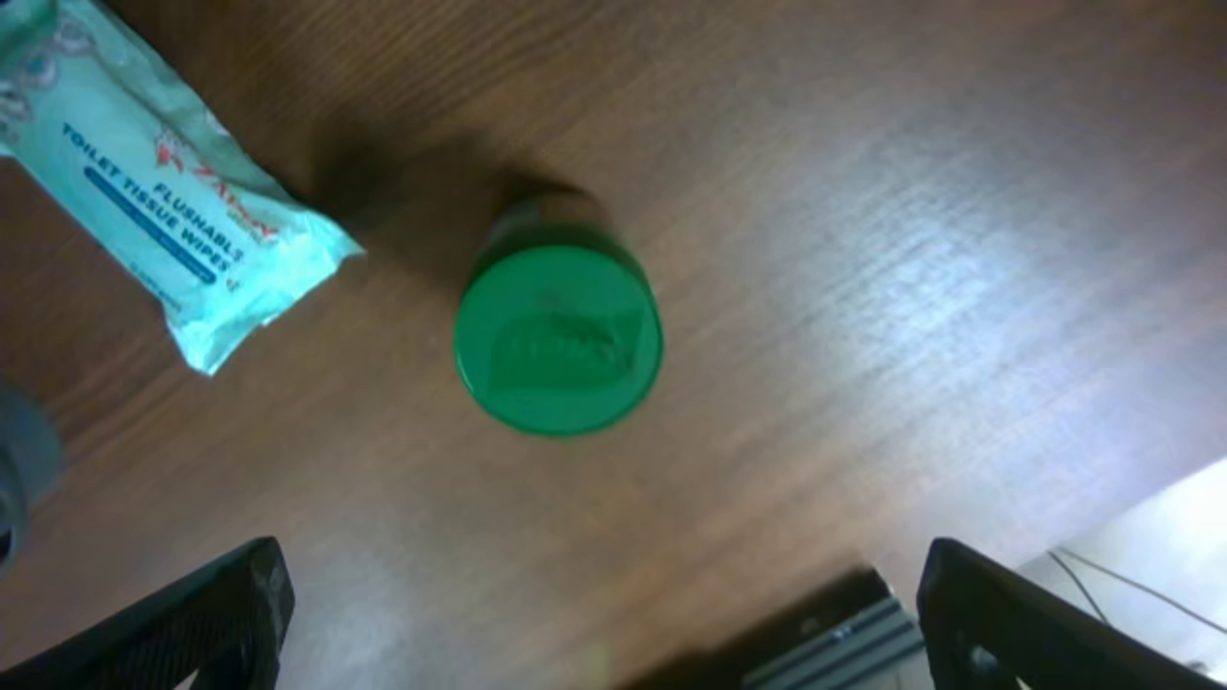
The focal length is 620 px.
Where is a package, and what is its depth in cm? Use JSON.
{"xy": [117, 137], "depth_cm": 20.0}
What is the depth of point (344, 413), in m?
0.290
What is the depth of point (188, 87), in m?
0.222
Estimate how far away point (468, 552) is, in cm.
33.1
